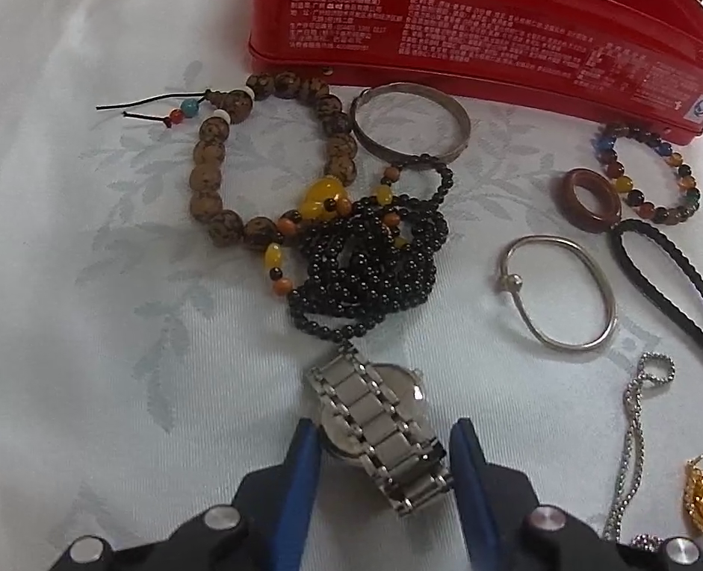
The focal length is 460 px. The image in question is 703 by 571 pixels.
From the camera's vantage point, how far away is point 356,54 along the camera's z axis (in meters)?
0.169

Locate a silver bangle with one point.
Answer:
(559, 293)

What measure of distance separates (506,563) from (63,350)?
5.26 inches

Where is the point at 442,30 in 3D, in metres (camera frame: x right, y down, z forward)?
(0.034, -0.101, 0.158)

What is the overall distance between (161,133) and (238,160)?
3.7 cm

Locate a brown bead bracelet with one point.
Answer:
(264, 163)

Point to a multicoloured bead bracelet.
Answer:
[652,170]

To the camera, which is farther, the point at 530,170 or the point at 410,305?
the point at 530,170

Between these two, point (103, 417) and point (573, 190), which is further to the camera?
point (573, 190)

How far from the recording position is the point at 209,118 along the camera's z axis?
0.520 feet

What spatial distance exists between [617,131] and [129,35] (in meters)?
0.252

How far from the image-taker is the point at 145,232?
0.143 m

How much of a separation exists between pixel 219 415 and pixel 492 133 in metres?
0.151

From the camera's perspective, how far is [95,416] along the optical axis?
115 millimetres

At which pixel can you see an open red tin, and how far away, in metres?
[458, 21], 0.154 metres

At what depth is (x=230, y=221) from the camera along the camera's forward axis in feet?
0.460

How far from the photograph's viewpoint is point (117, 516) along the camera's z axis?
0.339 feet

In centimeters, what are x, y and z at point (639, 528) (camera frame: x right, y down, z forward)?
(9.3, 7.8, 11.2)

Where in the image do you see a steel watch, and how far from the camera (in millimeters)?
(379, 431), 109 millimeters

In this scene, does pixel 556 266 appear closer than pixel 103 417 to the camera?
No

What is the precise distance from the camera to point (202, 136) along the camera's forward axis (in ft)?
0.506

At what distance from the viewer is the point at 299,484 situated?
9.3cm

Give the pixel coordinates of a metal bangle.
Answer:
(409, 122)
